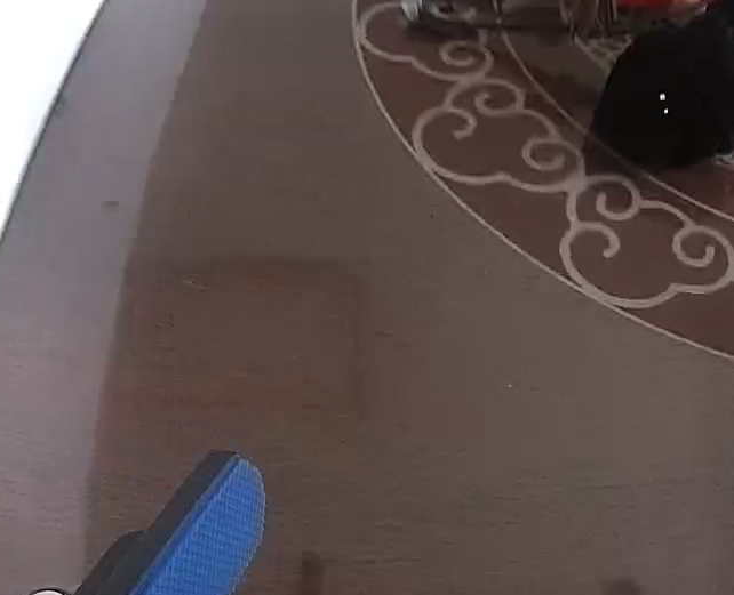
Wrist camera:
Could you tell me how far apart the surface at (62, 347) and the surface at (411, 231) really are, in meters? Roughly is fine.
0.11 meters
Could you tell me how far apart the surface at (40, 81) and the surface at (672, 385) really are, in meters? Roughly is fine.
0.23 meters
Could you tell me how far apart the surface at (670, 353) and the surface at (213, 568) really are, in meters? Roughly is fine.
0.13 meters
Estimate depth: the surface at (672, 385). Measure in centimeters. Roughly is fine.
17 centimeters
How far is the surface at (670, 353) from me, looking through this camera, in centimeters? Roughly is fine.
18 centimeters
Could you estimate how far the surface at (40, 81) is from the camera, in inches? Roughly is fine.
9 inches
